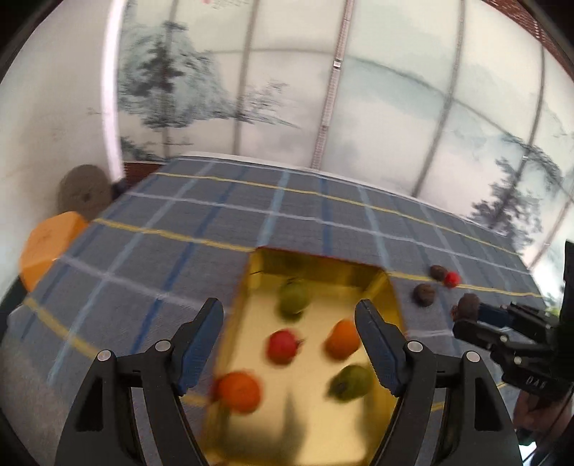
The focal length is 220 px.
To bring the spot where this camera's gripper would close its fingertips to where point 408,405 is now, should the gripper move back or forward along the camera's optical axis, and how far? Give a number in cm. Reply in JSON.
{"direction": "back", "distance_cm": 8.6}

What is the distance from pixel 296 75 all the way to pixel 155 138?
0.96 m

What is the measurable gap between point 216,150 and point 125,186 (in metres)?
0.92

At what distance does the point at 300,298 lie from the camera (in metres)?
0.24

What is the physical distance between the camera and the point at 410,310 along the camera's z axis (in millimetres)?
275

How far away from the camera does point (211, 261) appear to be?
29.5 centimetres

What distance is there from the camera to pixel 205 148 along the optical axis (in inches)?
44.95

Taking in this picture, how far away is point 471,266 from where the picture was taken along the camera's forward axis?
386 mm

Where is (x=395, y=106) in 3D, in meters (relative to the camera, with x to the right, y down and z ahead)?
(0.434, -0.550, 0.686)

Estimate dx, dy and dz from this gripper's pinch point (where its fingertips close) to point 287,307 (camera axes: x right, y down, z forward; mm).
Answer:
(0, 38, 110)

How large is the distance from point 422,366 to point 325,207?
1.362ft

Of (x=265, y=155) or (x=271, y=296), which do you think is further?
(x=265, y=155)

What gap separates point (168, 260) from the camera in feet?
0.92

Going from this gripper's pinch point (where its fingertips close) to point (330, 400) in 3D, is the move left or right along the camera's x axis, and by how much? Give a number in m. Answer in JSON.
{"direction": "right", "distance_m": 0.043}

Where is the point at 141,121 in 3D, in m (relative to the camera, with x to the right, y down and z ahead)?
(-0.953, -0.786, 1.033)

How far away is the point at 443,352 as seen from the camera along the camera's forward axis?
0.723 ft

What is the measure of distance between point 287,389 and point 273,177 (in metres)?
0.46

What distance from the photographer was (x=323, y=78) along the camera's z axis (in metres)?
0.70

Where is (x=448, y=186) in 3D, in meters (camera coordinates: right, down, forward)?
(0.752, -0.263, 0.806)

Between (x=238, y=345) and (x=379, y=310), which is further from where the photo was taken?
(x=379, y=310)

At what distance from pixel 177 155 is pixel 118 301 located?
4.102ft

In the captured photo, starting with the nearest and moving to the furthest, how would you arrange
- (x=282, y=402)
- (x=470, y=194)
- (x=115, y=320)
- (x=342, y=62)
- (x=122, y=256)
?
(x=282, y=402) < (x=115, y=320) < (x=122, y=256) < (x=342, y=62) < (x=470, y=194)

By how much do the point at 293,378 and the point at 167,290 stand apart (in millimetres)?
182

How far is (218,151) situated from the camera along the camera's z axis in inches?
44.99

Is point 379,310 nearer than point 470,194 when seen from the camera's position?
Yes

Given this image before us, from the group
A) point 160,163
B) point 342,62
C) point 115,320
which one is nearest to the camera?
point 115,320

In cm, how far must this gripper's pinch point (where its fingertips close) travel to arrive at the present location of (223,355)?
9.2
